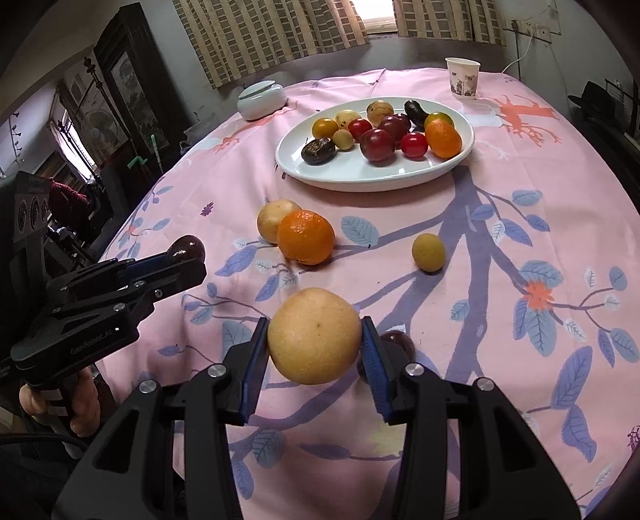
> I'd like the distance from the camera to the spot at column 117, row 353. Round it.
Around 19 centimetres
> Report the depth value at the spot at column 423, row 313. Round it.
Around 15 centimetres
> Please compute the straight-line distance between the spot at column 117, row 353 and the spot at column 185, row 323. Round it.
Around 10 centimetres
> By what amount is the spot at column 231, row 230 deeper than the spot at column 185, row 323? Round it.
Around 7 centimetres
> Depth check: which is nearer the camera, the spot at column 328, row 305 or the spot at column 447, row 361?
The spot at column 328, row 305
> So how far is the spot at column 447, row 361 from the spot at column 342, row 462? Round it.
Around 9 centimetres
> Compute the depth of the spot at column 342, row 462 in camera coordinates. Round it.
Around 10 centimetres
